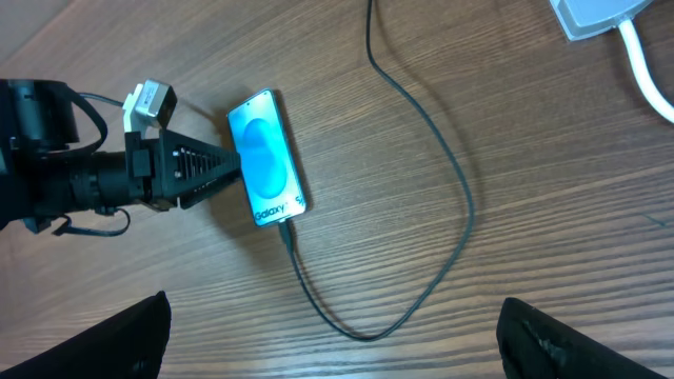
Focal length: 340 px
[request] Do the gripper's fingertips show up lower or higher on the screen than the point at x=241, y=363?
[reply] higher
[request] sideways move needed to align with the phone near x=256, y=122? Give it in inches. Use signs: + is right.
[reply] -3.6
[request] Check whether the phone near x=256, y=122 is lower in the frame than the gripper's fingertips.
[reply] no
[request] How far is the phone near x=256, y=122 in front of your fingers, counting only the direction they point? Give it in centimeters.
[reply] 31.2
